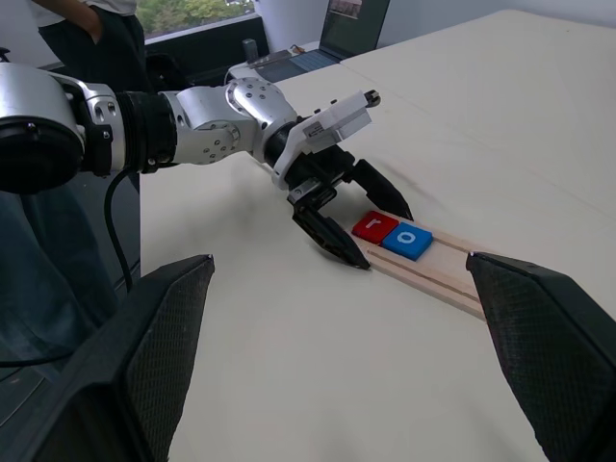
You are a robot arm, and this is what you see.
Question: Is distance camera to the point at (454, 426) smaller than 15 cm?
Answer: no

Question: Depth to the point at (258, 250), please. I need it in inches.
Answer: 13.7

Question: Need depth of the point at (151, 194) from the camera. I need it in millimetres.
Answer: 458

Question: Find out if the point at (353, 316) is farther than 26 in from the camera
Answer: no

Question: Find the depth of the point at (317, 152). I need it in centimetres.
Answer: 31.1

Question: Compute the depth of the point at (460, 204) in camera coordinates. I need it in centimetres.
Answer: 35.1

